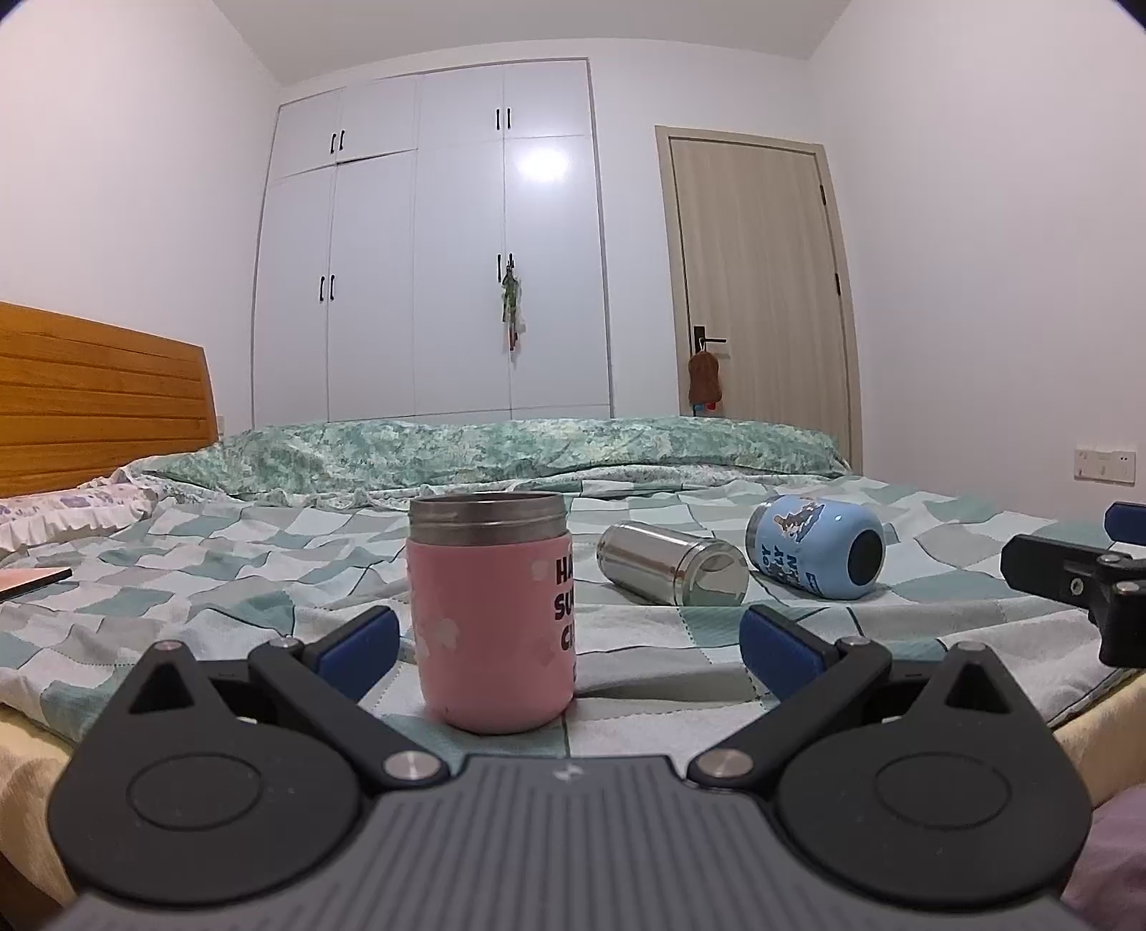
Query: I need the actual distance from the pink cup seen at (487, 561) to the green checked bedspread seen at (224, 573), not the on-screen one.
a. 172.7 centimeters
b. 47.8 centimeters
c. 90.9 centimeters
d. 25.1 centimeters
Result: b
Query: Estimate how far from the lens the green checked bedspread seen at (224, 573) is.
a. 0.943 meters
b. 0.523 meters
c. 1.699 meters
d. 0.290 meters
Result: b
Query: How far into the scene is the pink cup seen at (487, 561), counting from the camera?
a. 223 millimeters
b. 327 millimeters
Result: a
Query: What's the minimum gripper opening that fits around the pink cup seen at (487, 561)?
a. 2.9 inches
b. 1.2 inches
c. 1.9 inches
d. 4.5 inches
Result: a
